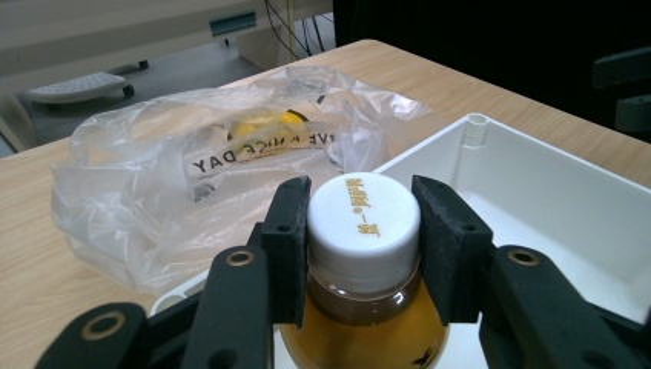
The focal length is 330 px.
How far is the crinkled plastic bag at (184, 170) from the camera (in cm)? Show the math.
Physical size ~ 27.7 cm
Edges: (69, 239), (346, 75)
Size in the image = sqrt((346 - 69)**2 + (239 - 75)**2) = 322 px
Distance = focal length * physical size / size in the image = 330 * 27.7 / 322 = 28.4 cm
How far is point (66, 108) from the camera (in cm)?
164.8
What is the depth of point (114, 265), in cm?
18.8
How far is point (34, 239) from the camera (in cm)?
30.0
